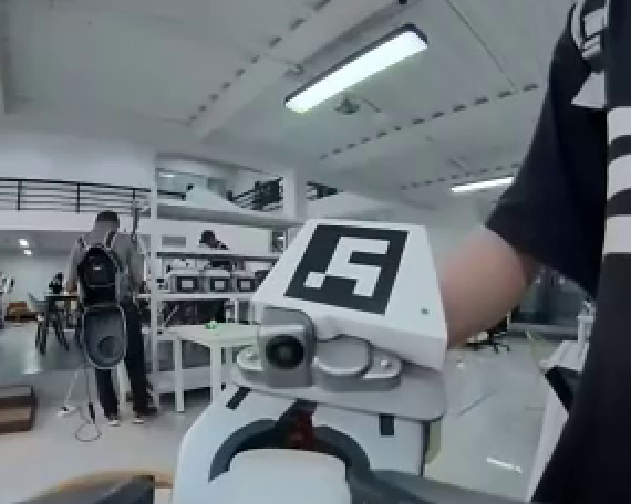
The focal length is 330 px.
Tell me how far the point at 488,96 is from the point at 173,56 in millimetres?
2902

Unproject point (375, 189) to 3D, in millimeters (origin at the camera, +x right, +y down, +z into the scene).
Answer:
(965, -1019, 5512)

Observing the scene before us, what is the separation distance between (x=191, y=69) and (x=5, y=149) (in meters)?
3.591

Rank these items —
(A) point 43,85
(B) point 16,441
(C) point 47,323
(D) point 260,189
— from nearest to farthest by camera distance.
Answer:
(B) point 16,441 < (A) point 43,85 < (C) point 47,323 < (D) point 260,189

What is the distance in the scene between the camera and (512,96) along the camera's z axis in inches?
123.93

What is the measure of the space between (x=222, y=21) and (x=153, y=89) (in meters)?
1.093

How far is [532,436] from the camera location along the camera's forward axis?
2349 millimetres

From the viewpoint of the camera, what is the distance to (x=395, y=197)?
5.816 meters

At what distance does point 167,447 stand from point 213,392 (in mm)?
531

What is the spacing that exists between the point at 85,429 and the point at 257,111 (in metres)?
3.383

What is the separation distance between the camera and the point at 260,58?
8.432 ft

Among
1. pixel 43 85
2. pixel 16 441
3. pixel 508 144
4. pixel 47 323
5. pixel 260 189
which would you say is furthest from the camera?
pixel 260 189

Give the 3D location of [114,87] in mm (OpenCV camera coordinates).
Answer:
(-1734, -1578, 2601)

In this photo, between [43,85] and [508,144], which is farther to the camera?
[508,144]

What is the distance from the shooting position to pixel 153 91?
2.812m

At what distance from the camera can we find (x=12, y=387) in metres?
1.969

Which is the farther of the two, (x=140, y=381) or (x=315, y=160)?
(x=315, y=160)

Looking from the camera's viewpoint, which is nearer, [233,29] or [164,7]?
[164,7]

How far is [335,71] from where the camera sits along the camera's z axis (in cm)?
225.0

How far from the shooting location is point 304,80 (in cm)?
292.1

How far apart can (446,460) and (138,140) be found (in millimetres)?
3973

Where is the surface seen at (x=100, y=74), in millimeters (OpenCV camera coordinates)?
(-1727, -1605, 2377)

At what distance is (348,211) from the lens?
5.553 metres
